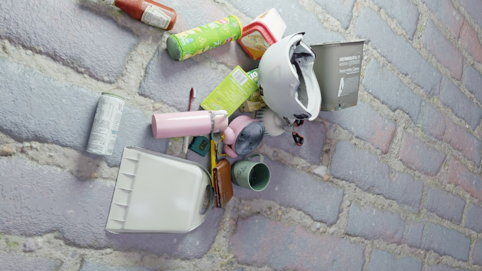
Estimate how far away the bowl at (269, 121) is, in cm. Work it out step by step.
Edges: (264, 107), (279, 135)
True span across the line of sight: about 10.4 cm
Span in pixels = sqrt((279 - 264)^2 + (135 - 107)^2) = 32 px
Focal length: about 350 px
Distance from the camera = focal length * true span / span in pixels = 350 * 10.4 / 32 = 113.8 cm
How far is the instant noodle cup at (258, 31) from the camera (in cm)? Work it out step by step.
Edges: (243, 49), (282, 19)
True span across the line of sight: about 15.0 cm
Span in pixels = sqrt((282 - 243)^2 + (49 - 19)^2) = 49 px
Distance from the camera = focal length * true span / span in pixels = 350 * 15.0 / 49 = 107.1 cm
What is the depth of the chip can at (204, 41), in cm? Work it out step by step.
Edges: (167, 50), (242, 26)
True span across the line of sight: about 21.8 cm
Span in pixels = sqrt((242 - 167)^2 + (50 - 26)^2) = 79 px
Distance from the camera = focal length * true span / span in pixels = 350 * 21.8 / 79 = 96.6 cm
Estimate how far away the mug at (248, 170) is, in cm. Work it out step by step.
Edges: (231, 172), (270, 172)
True span across the line of sight: about 11.8 cm
Span in pixels = 270 - 231 = 39 px
Distance from the camera = focal length * true span / span in pixels = 350 * 11.8 / 39 = 105.9 cm
